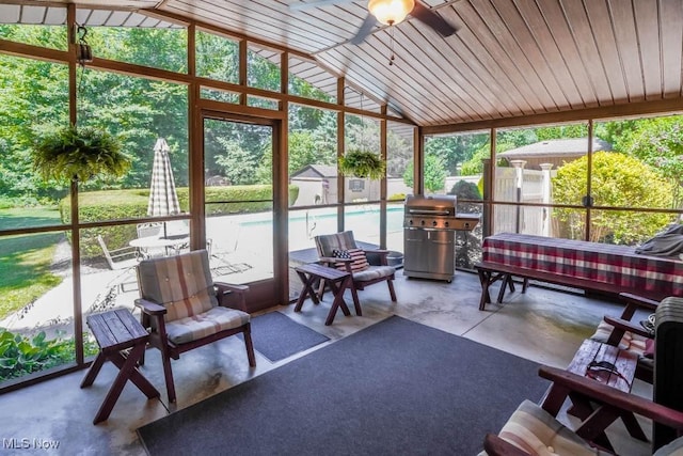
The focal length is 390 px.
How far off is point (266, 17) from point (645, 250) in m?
4.30

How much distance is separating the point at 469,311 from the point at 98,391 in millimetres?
3639

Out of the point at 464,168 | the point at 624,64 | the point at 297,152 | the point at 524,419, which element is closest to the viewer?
the point at 524,419

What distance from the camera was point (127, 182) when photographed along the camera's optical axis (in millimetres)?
3488

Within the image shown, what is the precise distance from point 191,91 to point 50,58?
112 cm

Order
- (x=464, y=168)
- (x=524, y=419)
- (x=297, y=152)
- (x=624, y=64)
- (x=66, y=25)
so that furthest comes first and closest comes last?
(x=464, y=168) > (x=297, y=152) > (x=624, y=64) > (x=66, y=25) > (x=524, y=419)

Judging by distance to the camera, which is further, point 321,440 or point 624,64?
point 624,64

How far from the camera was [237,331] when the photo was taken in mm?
3184

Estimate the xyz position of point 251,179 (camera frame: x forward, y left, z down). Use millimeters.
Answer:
(4430, 1016, -541)

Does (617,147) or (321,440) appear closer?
(321,440)

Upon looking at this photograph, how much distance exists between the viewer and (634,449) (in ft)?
7.38

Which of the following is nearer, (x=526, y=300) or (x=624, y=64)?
(x=624, y=64)

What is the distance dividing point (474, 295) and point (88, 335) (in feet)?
14.0

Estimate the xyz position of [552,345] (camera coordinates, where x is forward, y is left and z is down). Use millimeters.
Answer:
(3605, -1933, 1077)

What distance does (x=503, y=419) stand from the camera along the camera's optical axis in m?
2.51

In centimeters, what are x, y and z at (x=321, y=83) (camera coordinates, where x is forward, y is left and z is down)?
(505, 25, -185)

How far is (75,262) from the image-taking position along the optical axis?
319 centimetres

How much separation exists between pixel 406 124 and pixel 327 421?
485cm

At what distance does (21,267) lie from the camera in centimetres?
303

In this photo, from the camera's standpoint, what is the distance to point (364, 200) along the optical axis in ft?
18.9

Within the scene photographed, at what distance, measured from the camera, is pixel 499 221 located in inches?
232

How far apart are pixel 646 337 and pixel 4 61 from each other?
191 inches

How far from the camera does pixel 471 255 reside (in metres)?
6.33
